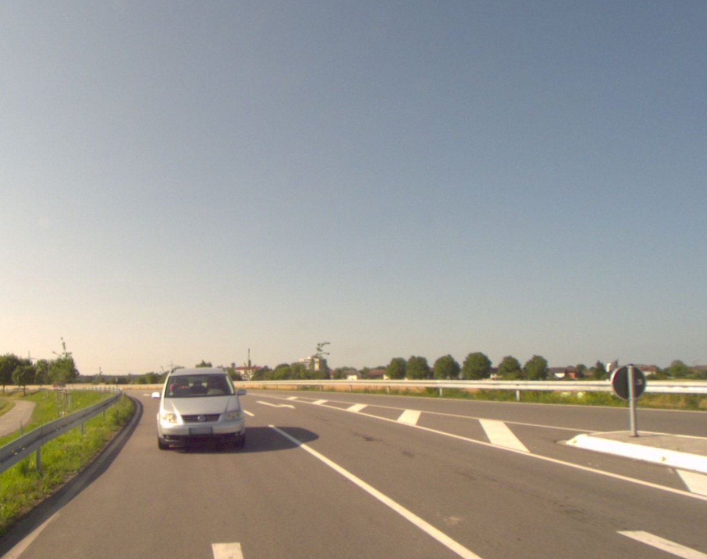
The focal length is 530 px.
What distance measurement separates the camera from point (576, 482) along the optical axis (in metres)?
7.90

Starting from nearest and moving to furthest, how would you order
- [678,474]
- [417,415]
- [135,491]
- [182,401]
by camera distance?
[135,491] → [678,474] → [182,401] → [417,415]

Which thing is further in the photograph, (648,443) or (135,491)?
(648,443)

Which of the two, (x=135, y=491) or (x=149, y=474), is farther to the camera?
(x=149, y=474)

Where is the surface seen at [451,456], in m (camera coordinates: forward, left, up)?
(9.98, -1.70, -3.18)

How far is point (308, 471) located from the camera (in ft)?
27.1

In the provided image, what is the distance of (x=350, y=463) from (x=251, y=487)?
234 centimetres

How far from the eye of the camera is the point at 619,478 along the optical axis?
818 centimetres

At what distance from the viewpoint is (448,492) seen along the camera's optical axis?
719 centimetres

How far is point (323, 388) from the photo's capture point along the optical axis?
114ft

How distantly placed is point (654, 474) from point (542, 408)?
11.0 meters

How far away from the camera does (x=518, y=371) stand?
4547cm

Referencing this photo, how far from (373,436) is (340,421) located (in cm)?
324

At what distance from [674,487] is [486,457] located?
281 cm

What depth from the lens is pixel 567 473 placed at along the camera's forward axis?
841 cm

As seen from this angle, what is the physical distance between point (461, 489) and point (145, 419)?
12537mm

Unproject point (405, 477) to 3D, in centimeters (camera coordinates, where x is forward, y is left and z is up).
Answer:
(792, -74, -290)

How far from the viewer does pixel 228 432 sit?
32.3 ft

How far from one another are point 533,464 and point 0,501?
808cm

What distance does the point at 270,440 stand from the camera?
11.7 metres

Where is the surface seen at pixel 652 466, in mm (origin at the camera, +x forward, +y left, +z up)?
(8889, -4233, -2809)

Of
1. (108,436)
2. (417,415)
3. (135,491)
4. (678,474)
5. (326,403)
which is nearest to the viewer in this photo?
(135,491)
